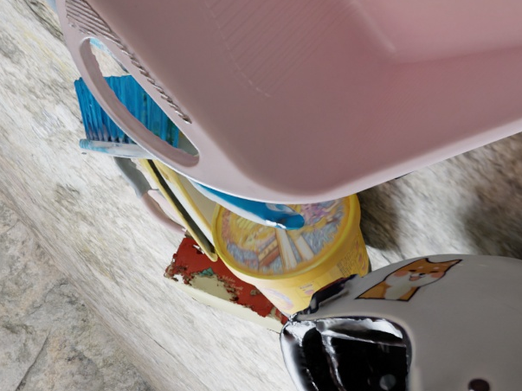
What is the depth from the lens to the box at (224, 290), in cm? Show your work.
Edges: (173, 254), (278, 332)
Real span across the line of sight ≈ 14.3 cm
Apparent span = √((278 - 173)² + (332 - 254)²) = 131 px
Focal length ≈ 790 px
Distance from the camera = focal length × real span / apparent span = 790 × 14.3 / 131 = 86.2 cm
